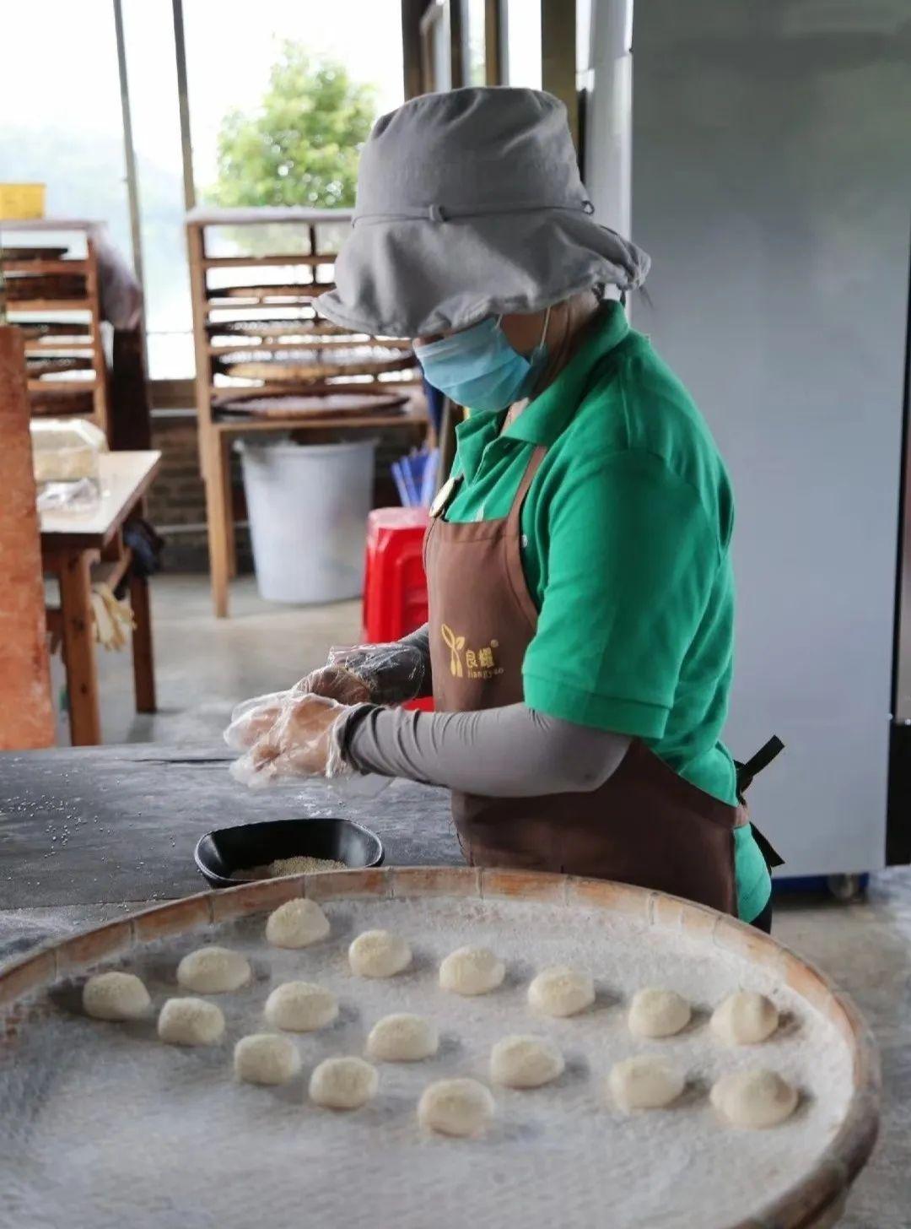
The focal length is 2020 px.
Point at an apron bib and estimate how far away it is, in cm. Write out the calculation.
Position in the image: (557, 824)
Opposite edges: (428, 533), (727, 912)
Apparent size = sqrt((727 - 428)^2 + (912 - 533)^2) = 483 px
Real size: about 49.4 cm
Depth = focal length * real size / apparent size = 2020 * 49.4 / 483 = 206.6 cm
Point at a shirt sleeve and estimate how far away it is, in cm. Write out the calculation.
Position in the image: (619, 593)
Opposite edges: (597, 727), (644, 453)
Apparent size = sqrt((644 - 597)^2 + (727 - 453)^2) = 278 px
Real size: about 25.7 cm
Depth = focal length * real size / apparent size = 2020 * 25.7 / 278 = 186.7 cm
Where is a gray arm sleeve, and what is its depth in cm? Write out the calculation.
Position in the image: (482, 751)
Opposite edges: (340, 736), (620, 760)
Apparent size = sqrt((620 - 340)^2 + (760 - 736)^2) = 281 px
Real size: about 27.3 cm
Depth = focal length * real size / apparent size = 2020 * 27.3 / 281 = 196.2 cm
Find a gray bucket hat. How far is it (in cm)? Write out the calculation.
Position in the image: (471, 218)
Opposite edges: (317, 301), (579, 178)
Apparent size = sqrt((579 - 317)^2 + (301 - 178)^2) = 289 px
Real size: about 27.6 cm
Depth = focal length * real size / apparent size = 2020 * 27.6 / 289 = 192.9 cm
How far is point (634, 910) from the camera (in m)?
1.857
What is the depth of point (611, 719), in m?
1.873
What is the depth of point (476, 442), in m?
2.164
